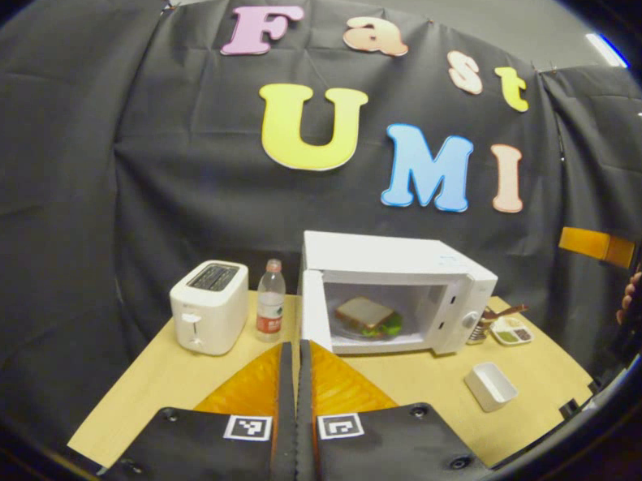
Estimate the distance between the camera and the sandwich located at <366, 313>.
A) 1204 millimeters B) 388 millimeters C) 684 millimeters
=> C
How far does the camera sit from the microwave located at <396, 255>?
A) 619 millimeters B) 316 millimeters C) 161 millimeters
=> A
Tell me how far into the scene the toaster located at <209, 307> sits, measured from the camera.
A) 473 millimeters B) 227 millimeters
=> A
Can you see whether the surface at <493, 292> or the surface at <332, 184> is farther from the camera?
A) the surface at <493, 292> B) the surface at <332, 184>
=> A
How far into the scene is the surface at <495, 199>, counting from the camera?
A) 5856 millimeters B) 3144 millimeters C) 906 millimeters D) 1687 millimeters
=> C
